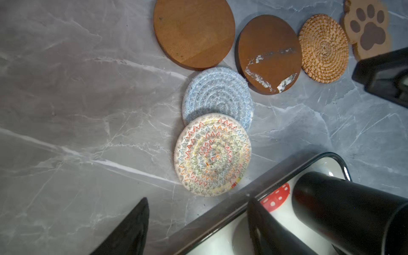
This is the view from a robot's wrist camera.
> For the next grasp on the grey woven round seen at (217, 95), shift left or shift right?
Right.
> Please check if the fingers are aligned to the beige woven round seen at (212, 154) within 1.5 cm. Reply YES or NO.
NO.
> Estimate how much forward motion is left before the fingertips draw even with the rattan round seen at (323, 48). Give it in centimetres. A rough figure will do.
21 cm.
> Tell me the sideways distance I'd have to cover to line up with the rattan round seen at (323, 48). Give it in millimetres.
Right by 214 mm.
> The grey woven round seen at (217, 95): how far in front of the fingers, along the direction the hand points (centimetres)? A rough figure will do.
13 cm.
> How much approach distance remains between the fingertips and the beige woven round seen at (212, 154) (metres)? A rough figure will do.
0.09 m.
